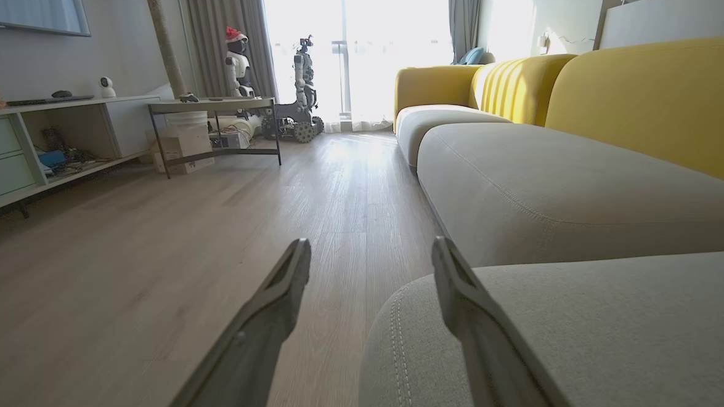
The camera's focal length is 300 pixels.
Operator: Estimate depth: the spot at [626, 64]. Give it in metres. Answer in JSON.
Robot: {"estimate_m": 1.039}
Operator: Relative to the spot at [534, 306], how far back does the spot at [402, 125] sit? Give it in metres. Answer in JSON.
Robot: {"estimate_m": 2.032}
Operator: How far is the spot at [315, 284] from where the picture was taken? Give it in metres. Answer in JSON.
Robot: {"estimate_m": 0.945}
Operator: Of the spot at [450, 95] and the spot at [62, 315], which is a longer way from the camera? Answer in JSON.
Robot: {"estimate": "spot at [450, 95]"}
Operator: Find the distance between the spot at [62, 315] and the spot at [534, 306]. Give it in metres. Answer in JSON.
Robot: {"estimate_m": 1.175}
